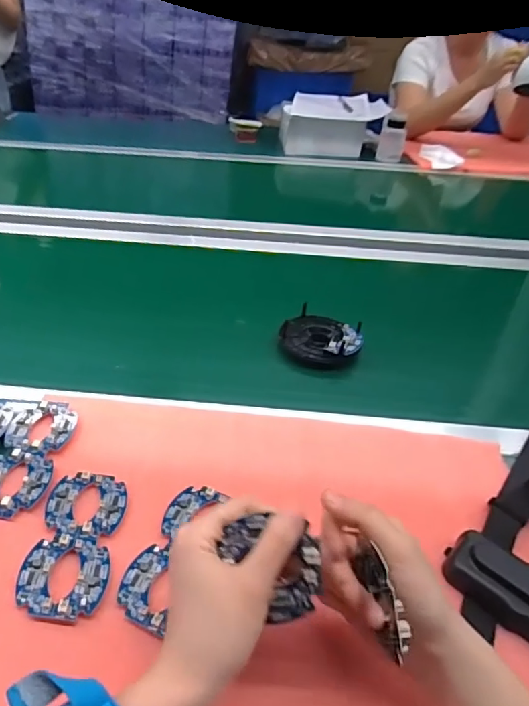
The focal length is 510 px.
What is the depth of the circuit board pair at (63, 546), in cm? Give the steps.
Endpoints: (92, 473), (51, 621)
Real size ≈ 12.6 cm
Apparent size = √((92 - 51)² + (621 - 473)²) = 154 px
Depth = focal length · real size / apparent size = 510 · 12.6 / 154 = 41.7 cm
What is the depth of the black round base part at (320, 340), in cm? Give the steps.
Endpoints: (280, 326), (358, 355)
Real size ≈ 10.9 cm
Apparent size = √((358 - 280)² + (355 - 326)²) = 83 px
Depth = focal length · real size / apparent size = 510 · 10.9 / 83 = 67.0 cm
